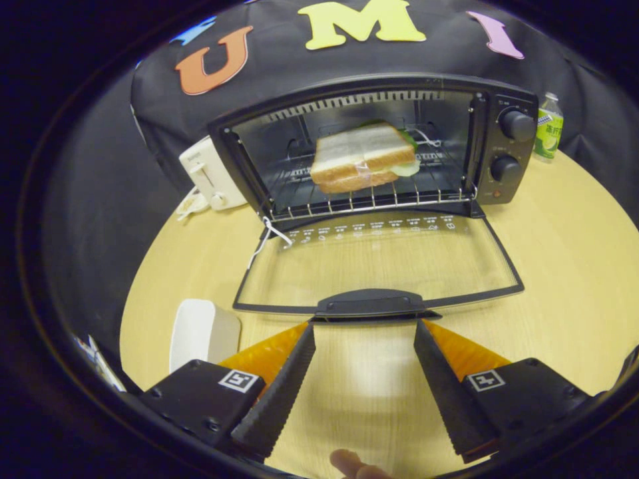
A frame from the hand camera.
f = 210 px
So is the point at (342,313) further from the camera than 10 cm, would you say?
Yes
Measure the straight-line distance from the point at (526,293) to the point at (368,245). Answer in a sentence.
The point at (368,245) lies at a distance from the point at (526,293) of about 19.8 cm.
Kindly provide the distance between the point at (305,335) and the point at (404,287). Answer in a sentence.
The segment joining the point at (305,335) and the point at (404,287) has a length of 11.7 cm.
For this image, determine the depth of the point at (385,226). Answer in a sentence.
Seen from the camera, the point at (385,226) lies at a depth of 26.0 cm.
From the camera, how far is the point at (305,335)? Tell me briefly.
The scene depth at the point at (305,335) is 12.9 cm.
